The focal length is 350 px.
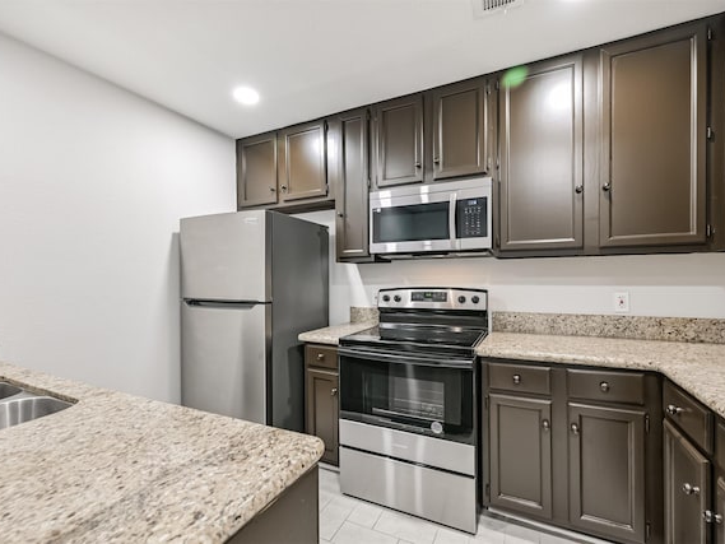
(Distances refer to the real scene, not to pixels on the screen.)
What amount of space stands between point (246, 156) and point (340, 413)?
2178mm

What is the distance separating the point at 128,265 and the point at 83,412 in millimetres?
1529

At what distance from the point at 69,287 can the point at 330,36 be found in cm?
191

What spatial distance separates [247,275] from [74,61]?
4.82ft

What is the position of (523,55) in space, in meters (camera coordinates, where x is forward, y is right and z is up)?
(1.85, 0.87, 1.16)

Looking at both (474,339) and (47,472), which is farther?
(474,339)

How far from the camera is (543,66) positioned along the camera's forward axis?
6.19 feet

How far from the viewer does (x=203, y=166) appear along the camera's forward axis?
2.72 m

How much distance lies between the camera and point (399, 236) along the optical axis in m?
2.23

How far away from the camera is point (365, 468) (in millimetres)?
1940

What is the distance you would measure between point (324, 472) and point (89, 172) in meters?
2.28

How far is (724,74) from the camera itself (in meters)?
1.55

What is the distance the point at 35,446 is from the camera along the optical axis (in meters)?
0.74

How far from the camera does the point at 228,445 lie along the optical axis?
713mm

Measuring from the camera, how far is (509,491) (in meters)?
1.70

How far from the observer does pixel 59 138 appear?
6.24ft

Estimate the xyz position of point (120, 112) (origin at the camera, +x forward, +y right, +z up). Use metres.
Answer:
(2.18, -1.48, 0.98)

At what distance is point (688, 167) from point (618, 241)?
0.44m

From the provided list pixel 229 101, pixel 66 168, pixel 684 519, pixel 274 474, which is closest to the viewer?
pixel 274 474

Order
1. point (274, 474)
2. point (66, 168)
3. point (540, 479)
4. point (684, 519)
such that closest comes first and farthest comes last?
point (274, 474), point (684, 519), point (540, 479), point (66, 168)

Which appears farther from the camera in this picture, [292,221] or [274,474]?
[292,221]

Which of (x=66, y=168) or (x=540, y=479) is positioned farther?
(x=66, y=168)

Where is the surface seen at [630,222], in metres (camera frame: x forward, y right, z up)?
(1.73, 1.35, 0.25)
